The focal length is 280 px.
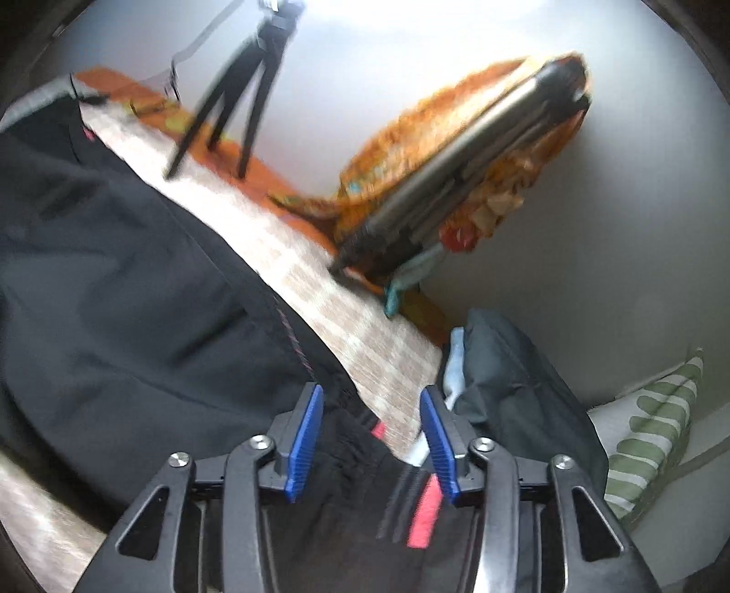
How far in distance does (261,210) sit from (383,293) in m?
0.153

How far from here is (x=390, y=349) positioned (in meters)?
0.267

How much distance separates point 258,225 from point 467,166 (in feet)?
0.618

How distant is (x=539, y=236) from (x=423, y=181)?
161mm

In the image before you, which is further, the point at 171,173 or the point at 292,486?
the point at 171,173

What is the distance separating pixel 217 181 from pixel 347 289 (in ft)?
0.573

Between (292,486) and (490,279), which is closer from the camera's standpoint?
(292,486)

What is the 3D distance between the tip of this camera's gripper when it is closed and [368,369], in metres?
0.107

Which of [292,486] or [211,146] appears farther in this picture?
[211,146]

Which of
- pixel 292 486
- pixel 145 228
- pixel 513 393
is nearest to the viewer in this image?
pixel 292 486

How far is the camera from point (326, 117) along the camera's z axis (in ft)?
0.720

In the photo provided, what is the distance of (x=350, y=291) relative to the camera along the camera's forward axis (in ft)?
0.900

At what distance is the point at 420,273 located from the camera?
0.279 m

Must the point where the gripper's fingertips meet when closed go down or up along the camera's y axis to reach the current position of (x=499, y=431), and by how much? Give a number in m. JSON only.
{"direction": "down", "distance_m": 0.056}

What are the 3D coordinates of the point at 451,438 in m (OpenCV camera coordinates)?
(0.028, 0.040, 0.078)

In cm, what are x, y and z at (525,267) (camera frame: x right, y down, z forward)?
(19.1, -4.8, 29.2)

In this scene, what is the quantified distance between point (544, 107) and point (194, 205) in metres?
0.297

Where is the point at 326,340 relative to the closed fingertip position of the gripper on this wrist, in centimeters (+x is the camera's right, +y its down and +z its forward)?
(-2.9, -1.1, 9.7)

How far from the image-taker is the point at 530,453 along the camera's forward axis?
0.571ft

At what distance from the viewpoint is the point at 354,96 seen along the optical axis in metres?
0.200

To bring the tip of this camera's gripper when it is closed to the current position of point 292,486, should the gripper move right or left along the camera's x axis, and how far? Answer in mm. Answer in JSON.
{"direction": "left", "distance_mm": 19}

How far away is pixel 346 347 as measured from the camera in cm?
23.4

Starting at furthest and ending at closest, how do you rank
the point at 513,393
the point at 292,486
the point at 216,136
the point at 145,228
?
the point at 216,136 → the point at 513,393 → the point at 145,228 → the point at 292,486

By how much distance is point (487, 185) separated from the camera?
200mm

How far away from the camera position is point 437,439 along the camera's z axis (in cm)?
8.2

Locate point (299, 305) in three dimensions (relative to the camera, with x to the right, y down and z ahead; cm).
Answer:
(-5.0, -0.2, 22.7)

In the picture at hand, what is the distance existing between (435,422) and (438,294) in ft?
0.941
